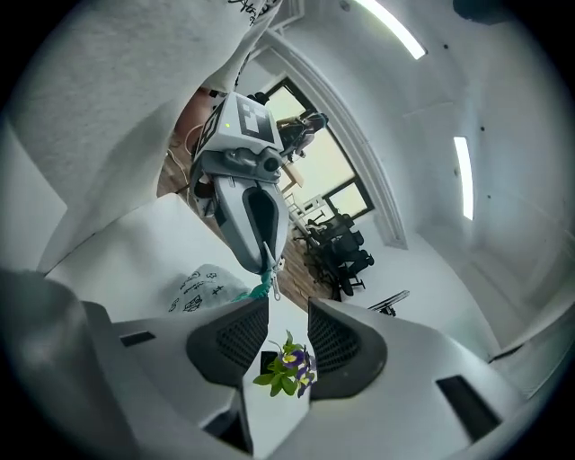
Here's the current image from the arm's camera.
Comparing the surface at (243, 220) and the surface at (177, 234), the smaller distance from the camera belongs to the surface at (243, 220).
Comparing the surface at (292, 292) and the surface at (339, 158), the smaller distance from the camera belongs to the surface at (292, 292).
Comparing the surface at (356, 142) and the surface at (197, 242), the smaller distance from the camera belongs to the surface at (197, 242).
In camera coordinates, the surface at (298, 187) has a depth of 3.09 m.
